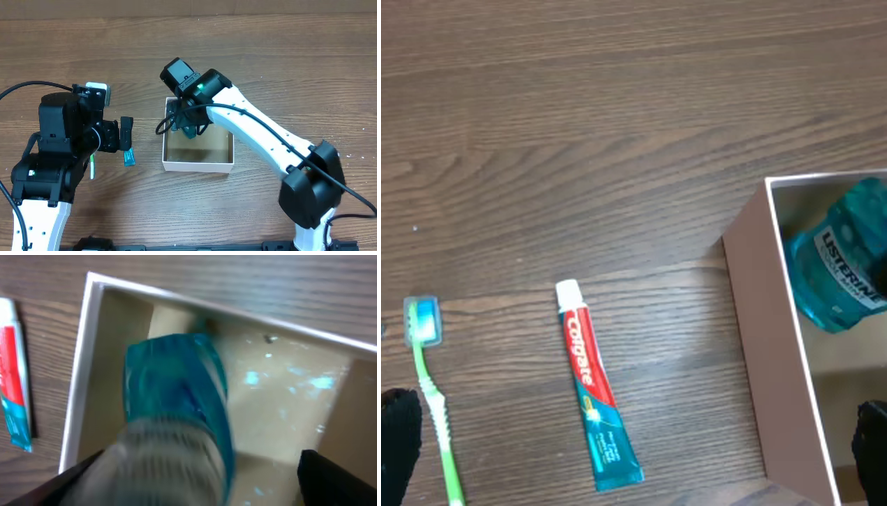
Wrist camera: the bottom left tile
What is the lateral distance, with direction, from the gripper tips to the container seen at (77, 360) (centimeters)? Roughly is fine. Say it as you would aloud.

Left six centimetres

What's the along-axis gap between the gripper tips and the container seen at (77, 360) (centimeters)? Roughly is fine. Say it as you would aloud.

Three centimetres

